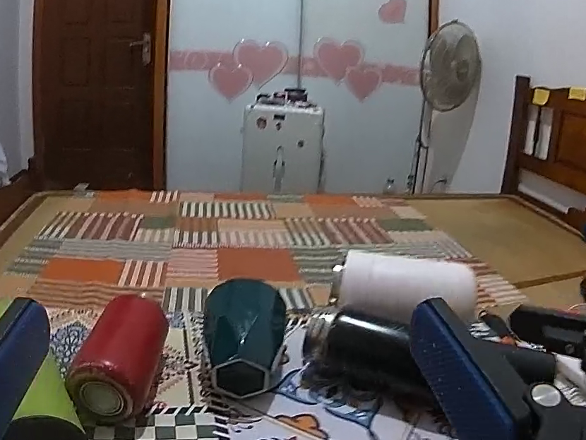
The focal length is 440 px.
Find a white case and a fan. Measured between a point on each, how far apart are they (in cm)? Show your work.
White case: pixel (282, 141), depth ≈ 191.8 cm
Fan: pixel (450, 58), depth ≈ 173.0 cm
Difference in the image plane ≈ 84.9 cm
Depth difference = 191.8 - 173.0 = 18.8 cm
Distance = √(difference in the image plane² + depth difference²) = √(84.9² + 18.8²) = 87.0 cm
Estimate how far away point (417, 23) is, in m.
2.204
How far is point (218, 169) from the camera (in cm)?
232.0
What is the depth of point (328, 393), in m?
0.314
